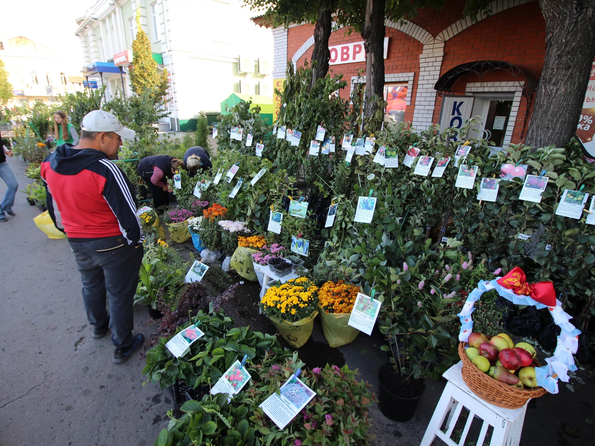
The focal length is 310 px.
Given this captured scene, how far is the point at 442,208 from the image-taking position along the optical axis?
3.36 m

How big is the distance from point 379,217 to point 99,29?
33.4 meters

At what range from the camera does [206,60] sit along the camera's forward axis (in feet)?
62.9

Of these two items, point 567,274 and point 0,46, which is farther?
point 0,46

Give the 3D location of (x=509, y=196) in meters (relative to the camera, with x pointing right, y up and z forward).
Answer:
(1.92, 0.24, 2.86)

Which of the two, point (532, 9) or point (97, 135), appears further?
point (532, 9)

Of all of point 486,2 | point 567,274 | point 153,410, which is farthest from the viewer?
point 486,2

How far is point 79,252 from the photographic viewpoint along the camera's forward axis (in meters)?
2.50

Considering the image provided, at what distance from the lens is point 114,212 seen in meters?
2.31

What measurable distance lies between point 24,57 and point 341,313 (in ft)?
180

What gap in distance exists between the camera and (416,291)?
2.10 meters

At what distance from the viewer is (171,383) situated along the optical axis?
6.58ft

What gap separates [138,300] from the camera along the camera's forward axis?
3075 mm

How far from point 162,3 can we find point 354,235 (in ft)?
66.8

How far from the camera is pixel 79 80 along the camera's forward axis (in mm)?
23960

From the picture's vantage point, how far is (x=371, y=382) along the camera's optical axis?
2642 mm

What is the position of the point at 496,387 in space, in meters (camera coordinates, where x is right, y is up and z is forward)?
(0.98, -0.80, 1.54)

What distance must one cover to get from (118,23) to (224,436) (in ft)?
94.8

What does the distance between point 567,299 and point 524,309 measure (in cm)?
43

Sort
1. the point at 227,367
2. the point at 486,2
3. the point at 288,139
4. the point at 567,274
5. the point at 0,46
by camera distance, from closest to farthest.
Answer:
1. the point at 227,367
2. the point at 567,274
3. the point at 288,139
4. the point at 486,2
5. the point at 0,46

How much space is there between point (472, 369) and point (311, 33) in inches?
424

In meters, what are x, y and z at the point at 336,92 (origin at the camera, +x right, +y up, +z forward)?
(0.61, 2.06, 4.97)

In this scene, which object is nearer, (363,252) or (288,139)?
(363,252)
